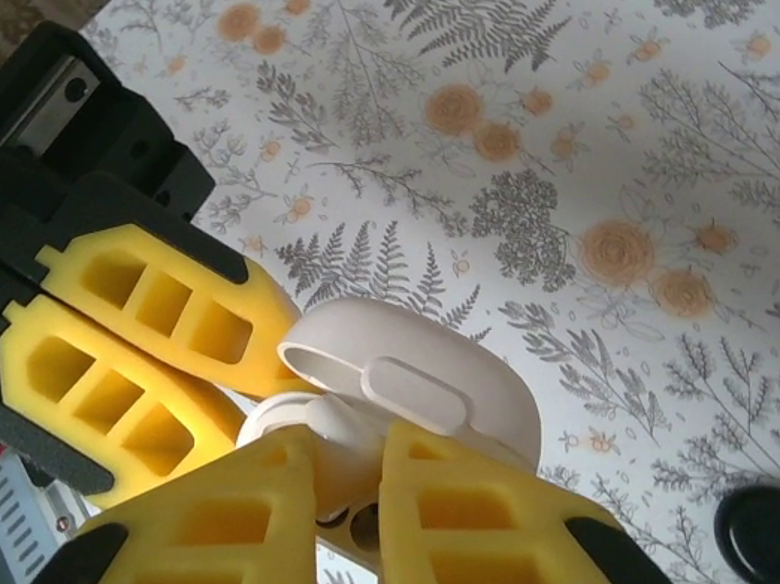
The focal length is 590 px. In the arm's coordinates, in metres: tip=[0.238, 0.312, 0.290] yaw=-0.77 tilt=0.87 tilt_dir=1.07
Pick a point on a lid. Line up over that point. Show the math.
Lid: at (386, 359)
Going straight down, the gripper lands at: (483, 463)
Error right in the image ~ 0.009 m (as if seen from straight overhead; perspective puts the point's pixel left of the landing spot)
Error up in the image ~ 0.014 m
Image right, in the arm's axes = (cos(yaw), sin(yaw)) = (cos(-0.77), sin(-0.77)) = (0.718, -0.696)
Image up, in the arm's axes = (-sin(yaw), cos(yaw)) = (0.696, 0.718)
Move = error right * image right + error up * image up = 0.009 * (0.718, -0.696) + 0.014 * (0.696, 0.718) = (0.016, 0.004) m
New position = tip + move = (0.238, 0.312) + (0.016, 0.004) = (0.254, 0.316) m
Distance to move = sqrt(0.016**2 + 0.004**2) = 0.016 m
Lined up before moving (within 0.02 m)? 0.016 < 0.02, so yes
